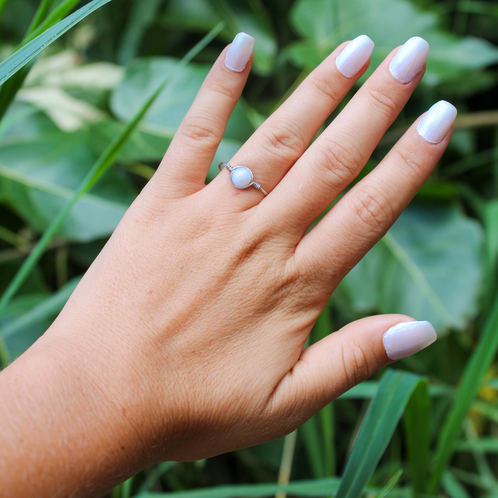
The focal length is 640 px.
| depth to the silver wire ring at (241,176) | 214 millimeters |
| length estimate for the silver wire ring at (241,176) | 19 millimeters |
